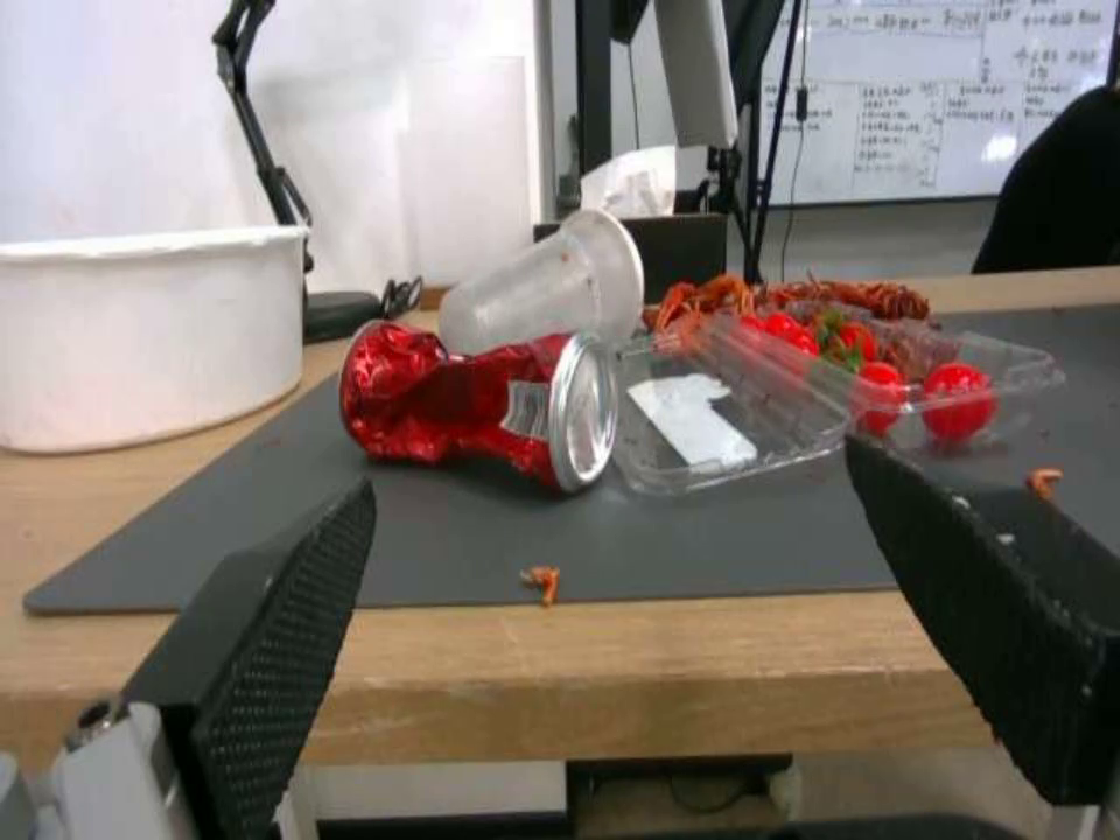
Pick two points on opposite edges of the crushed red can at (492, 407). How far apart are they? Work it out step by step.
Real size ≈ 14.0 cm
Edge pixels: (340, 398), (616, 415)
Apparent size = √((616 - 340)² + (415 - 398)²) = 277 px
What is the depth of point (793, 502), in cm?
23.3
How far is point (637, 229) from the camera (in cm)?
66.4
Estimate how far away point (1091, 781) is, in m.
0.067
